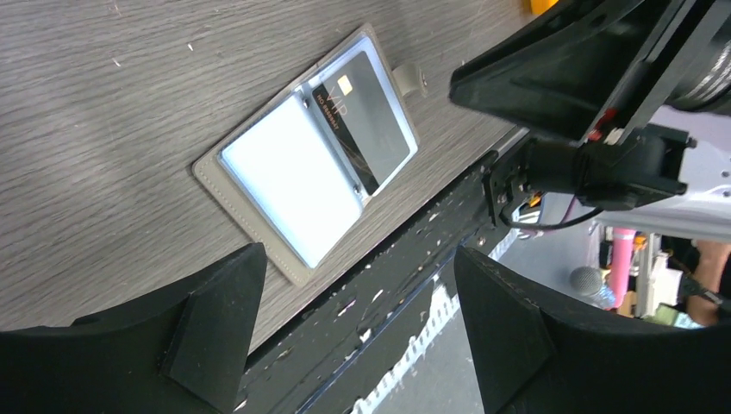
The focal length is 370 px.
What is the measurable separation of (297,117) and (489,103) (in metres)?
0.12

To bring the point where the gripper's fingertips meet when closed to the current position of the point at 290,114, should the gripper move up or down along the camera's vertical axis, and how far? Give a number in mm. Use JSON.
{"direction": "up", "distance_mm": 74}

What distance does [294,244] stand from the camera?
0.768 feet

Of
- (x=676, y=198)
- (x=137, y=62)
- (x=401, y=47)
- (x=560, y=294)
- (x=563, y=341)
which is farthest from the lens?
(x=676, y=198)

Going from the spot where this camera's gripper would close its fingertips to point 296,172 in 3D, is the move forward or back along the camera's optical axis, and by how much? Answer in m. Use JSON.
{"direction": "forward", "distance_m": 0.078}

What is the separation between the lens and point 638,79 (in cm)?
19.3

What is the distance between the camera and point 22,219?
0.15 meters

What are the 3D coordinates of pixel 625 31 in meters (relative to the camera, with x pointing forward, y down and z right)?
(0.180, -0.086, 0.127)

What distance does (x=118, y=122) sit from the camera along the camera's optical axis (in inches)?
6.60

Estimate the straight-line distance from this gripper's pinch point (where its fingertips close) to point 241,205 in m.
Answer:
0.09

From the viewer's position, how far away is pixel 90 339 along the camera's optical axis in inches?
2.18

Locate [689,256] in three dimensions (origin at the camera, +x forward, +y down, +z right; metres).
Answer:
(1.192, 0.157, 1.048)

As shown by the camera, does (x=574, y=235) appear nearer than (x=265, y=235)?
No

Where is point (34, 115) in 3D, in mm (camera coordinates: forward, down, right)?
(148, -37, -133)

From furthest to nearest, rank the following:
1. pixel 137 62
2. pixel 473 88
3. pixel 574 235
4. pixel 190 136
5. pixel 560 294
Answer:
pixel 574 235 > pixel 473 88 > pixel 190 136 > pixel 137 62 > pixel 560 294

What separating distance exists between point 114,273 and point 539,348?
18.3cm

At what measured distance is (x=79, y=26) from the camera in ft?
0.51

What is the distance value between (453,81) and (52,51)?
20.5 cm

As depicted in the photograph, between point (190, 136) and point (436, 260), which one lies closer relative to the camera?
point (190, 136)

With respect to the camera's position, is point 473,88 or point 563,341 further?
point 473,88

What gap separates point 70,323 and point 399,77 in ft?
0.83

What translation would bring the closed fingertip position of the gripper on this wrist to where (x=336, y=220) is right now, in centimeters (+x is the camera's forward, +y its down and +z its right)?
(10.4, -1.0, -1.6)

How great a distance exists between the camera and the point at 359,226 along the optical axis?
0.28m

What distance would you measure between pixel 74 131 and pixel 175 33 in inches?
2.56

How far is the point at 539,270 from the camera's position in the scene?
55.6 cm

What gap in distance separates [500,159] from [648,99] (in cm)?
22.9

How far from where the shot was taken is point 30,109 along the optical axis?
0.15 m
